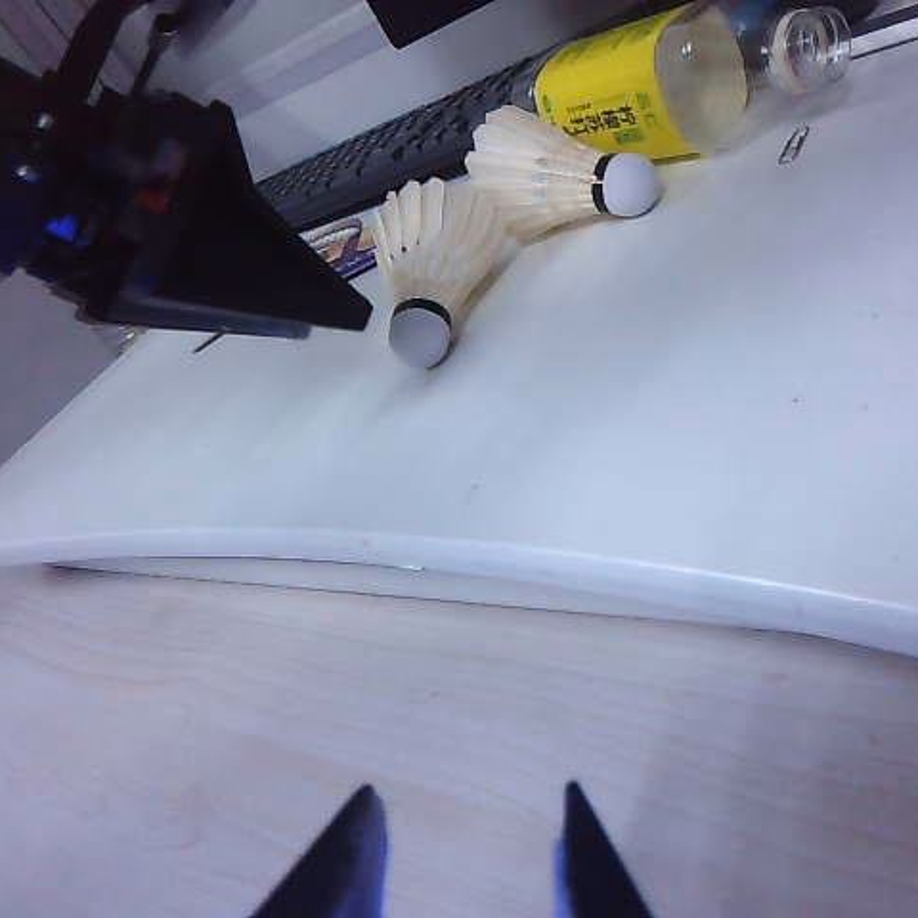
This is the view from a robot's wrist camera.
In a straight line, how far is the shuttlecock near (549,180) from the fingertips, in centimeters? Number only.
34.1
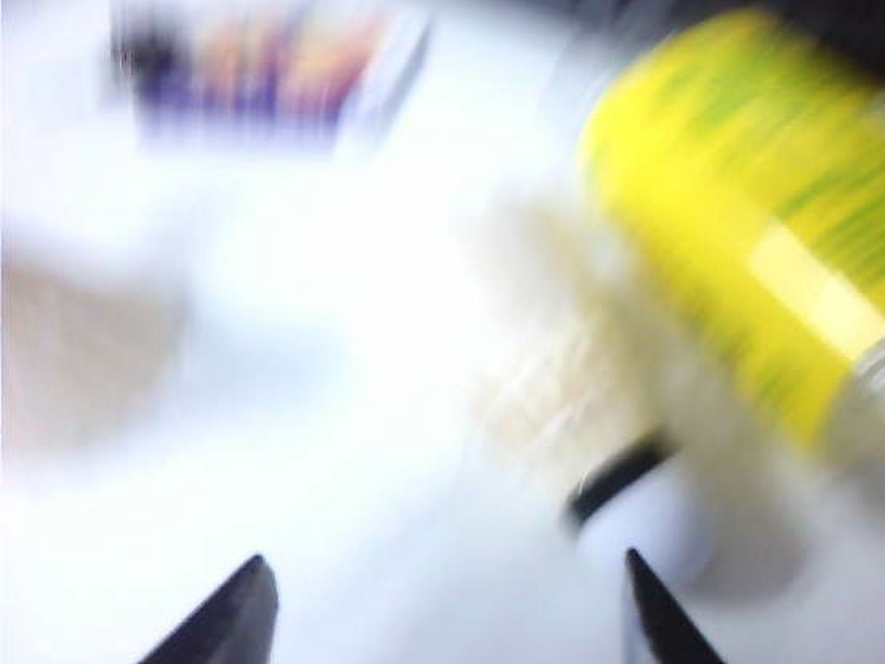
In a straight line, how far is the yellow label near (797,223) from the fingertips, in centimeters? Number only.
8.4
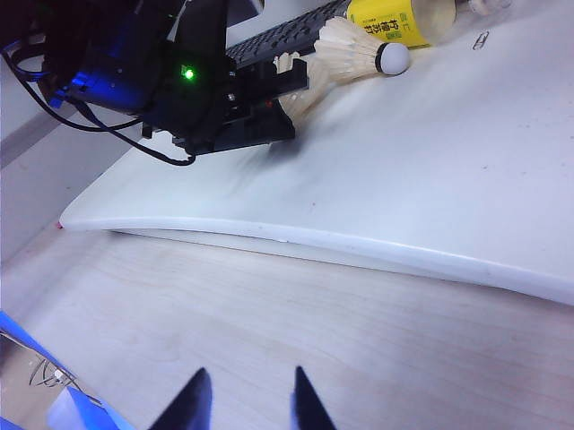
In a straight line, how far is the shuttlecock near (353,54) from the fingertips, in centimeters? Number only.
34.3
